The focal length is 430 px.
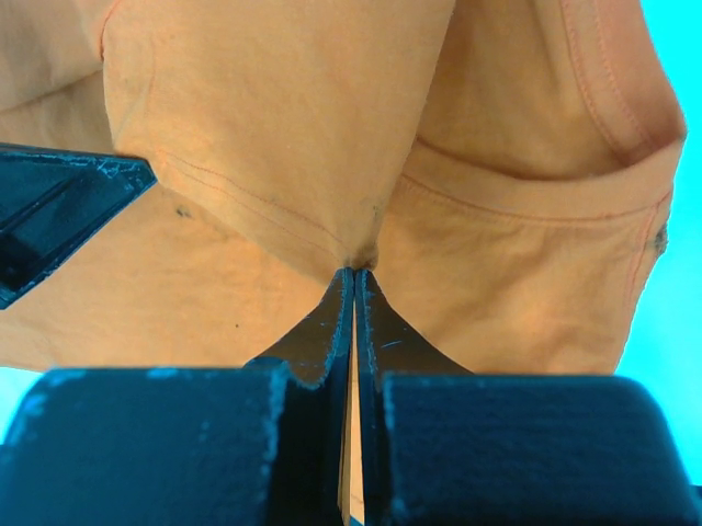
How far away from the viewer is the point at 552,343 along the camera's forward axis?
0.199 meters

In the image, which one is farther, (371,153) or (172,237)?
(172,237)

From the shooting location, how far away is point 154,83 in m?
0.234

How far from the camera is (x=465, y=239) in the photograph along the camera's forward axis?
0.198m

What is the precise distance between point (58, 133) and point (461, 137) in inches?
10.19

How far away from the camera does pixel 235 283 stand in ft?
0.892

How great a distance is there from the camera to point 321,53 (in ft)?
0.610

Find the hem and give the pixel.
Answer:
(259, 213)

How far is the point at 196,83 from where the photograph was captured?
0.739ft

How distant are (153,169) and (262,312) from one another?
4.15 inches

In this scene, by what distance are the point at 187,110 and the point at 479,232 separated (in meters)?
0.164

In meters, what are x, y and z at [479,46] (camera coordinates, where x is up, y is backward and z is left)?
(0.078, -0.164, -0.050)

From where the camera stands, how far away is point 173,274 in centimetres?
28.4

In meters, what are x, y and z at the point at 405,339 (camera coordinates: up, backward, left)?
(-0.017, -0.085, -0.011)

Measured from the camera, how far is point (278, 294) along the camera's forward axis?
10.17 inches

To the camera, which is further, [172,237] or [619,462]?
[172,237]

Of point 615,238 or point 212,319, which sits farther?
point 212,319

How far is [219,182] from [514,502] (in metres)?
0.227
